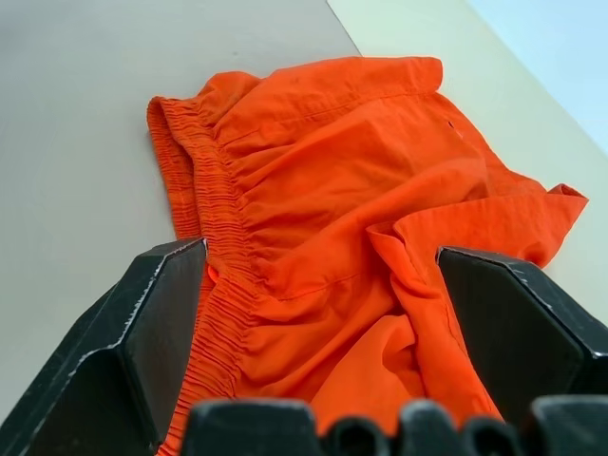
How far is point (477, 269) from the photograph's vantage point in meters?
0.083

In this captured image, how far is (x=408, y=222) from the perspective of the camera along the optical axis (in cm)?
21.5

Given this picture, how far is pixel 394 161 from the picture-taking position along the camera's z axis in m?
0.284

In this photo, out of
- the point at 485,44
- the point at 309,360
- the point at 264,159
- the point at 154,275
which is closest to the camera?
the point at 154,275

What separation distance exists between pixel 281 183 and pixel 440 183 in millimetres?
108

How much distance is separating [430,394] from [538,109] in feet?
1.528

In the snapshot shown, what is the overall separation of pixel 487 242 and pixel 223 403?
0.223m

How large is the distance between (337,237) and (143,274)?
6.12 inches

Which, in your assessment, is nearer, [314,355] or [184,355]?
[184,355]

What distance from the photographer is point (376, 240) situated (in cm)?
21.7

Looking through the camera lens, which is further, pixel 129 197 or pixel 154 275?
pixel 129 197

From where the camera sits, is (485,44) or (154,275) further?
(485,44)

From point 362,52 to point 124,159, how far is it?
303 mm

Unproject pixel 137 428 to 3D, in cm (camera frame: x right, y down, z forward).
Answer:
(-2.8, 3.5, 6.4)

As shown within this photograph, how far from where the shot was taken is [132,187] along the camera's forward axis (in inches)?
9.38

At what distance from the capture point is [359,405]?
0.161 m

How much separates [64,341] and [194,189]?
0.180 metres

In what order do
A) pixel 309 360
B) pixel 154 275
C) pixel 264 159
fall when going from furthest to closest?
pixel 264 159 > pixel 309 360 > pixel 154 275

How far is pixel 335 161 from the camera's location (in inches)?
10.66

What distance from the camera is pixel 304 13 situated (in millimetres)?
443

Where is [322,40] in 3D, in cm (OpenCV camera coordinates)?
(2.7, -21.5, 42.9)

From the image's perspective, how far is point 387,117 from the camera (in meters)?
0.306

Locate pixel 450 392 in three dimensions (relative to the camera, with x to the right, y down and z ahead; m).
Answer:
(0.070, 0.076, 0.171)
